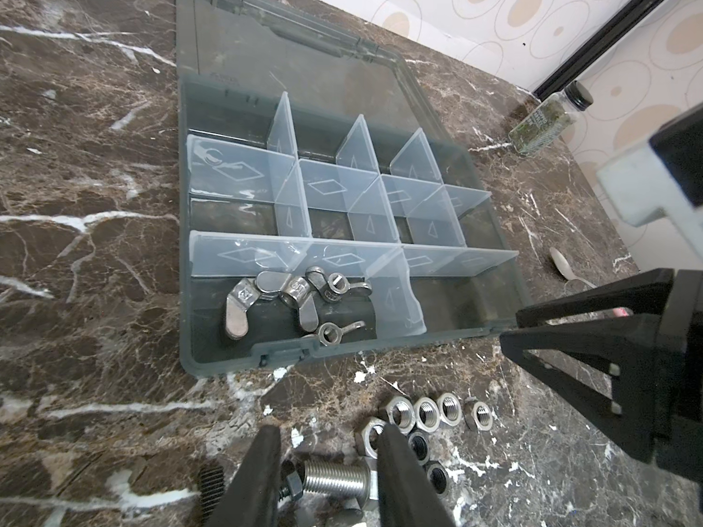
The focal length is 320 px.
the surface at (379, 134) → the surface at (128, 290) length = 9.8 in
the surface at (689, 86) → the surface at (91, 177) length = 35.2 in
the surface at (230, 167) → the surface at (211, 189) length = 1.2 in
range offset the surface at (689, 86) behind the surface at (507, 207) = 5.4 in
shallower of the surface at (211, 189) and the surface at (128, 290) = the surface at (128, 290)
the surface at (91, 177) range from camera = 8.2 in
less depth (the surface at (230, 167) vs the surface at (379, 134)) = the surface at (230, 167)
